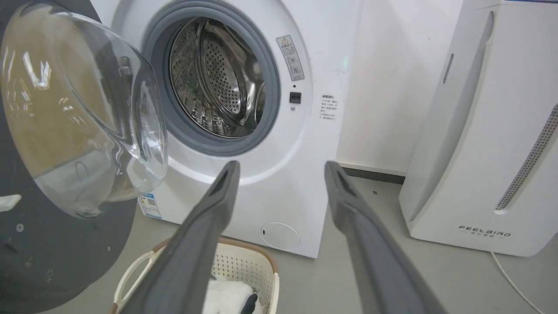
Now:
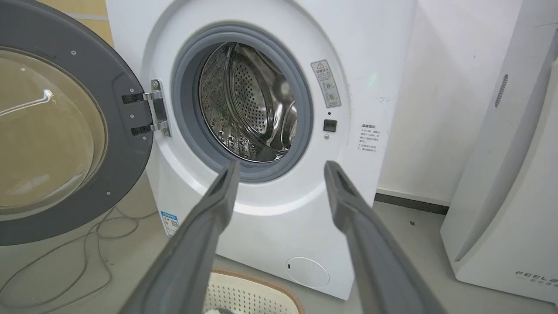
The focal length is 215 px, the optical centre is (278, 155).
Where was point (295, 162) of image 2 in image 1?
[265, 134]
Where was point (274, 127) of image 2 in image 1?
[248, 107]
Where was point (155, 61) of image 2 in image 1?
[123, 36]
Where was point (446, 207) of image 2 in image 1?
[403, 177]
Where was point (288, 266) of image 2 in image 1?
[263, 232]
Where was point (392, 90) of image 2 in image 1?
[346, 62]
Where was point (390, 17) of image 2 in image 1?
out of view
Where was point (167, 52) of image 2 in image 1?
[135, 27]
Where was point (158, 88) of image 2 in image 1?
[127, 64]
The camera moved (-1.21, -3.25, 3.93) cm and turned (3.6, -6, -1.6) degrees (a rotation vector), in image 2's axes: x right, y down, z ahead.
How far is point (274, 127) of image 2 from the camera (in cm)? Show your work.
In image 1: (248, 107)
Lens distortion: small
Corrected for the turn = (248, 107) rotated by (-3.6, 6, 1.6) degrees = (272, 121)
Disparity in y = 121 - 127 = -6 px, too small to triangulate
Depth ≈ 85.4 cm
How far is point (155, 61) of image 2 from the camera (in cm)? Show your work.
In image 1: (123, 36)
Lens distortion: small
Corrected for the turn = (123, 36) rotated by (-3.6, 6, 1.6) degrees = (162, 56)
Disparity in x = 162 - 155 = 7 px, too small to triangulate
Depth ≈ 48.0 cm
